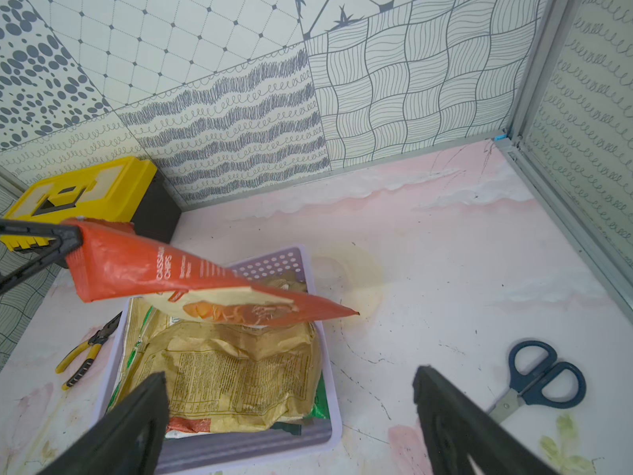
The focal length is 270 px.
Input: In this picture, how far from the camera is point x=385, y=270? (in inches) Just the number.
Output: 18.4
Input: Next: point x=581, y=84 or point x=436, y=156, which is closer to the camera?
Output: point x=581, y=84
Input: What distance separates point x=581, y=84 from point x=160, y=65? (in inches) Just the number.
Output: 28.0
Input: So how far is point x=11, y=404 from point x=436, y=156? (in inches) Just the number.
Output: 38.7
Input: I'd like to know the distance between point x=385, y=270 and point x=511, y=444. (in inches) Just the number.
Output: 16.0
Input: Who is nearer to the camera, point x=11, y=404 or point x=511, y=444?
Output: point x=511, y=444
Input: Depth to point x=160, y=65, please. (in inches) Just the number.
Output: 18.1
